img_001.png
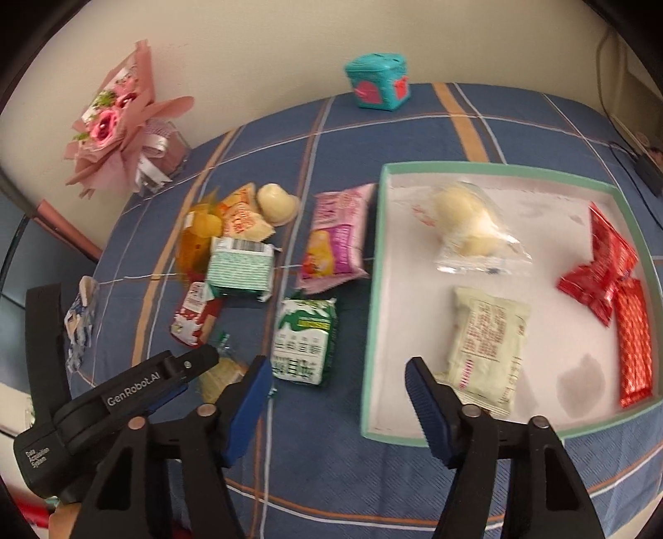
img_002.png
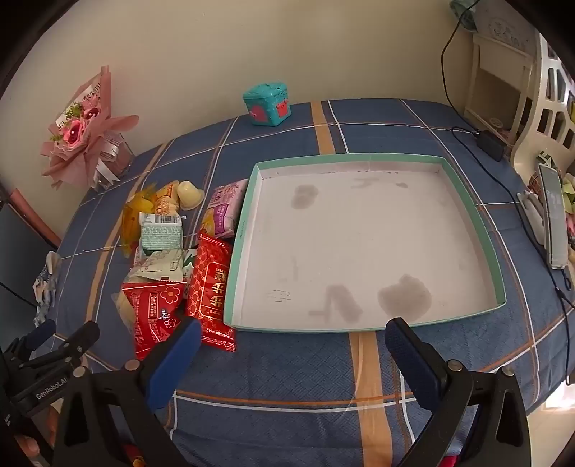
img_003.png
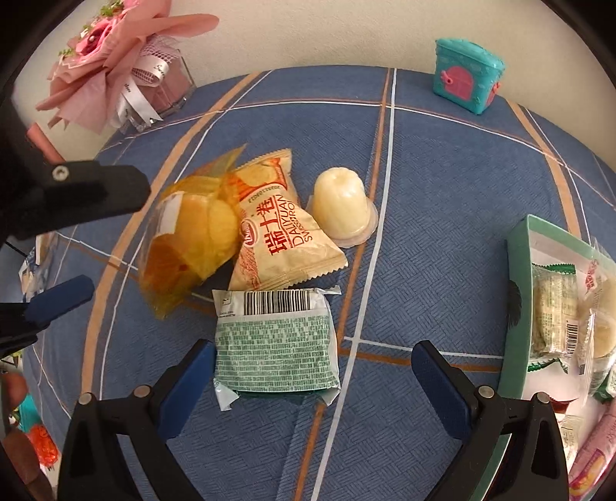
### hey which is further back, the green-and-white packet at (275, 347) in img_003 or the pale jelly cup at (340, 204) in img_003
The pale jelly cup

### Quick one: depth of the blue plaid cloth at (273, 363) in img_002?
191 mm

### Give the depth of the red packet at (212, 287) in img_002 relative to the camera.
215 mm

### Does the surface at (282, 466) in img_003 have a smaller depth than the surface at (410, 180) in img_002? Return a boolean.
True

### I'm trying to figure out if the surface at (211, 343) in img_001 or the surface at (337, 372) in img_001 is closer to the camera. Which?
The surface at (337, 372) in img_001

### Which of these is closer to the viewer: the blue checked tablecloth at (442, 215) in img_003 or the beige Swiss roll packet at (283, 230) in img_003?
The beige Swiss roll packet

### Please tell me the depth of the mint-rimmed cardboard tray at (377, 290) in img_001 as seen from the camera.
176 mm

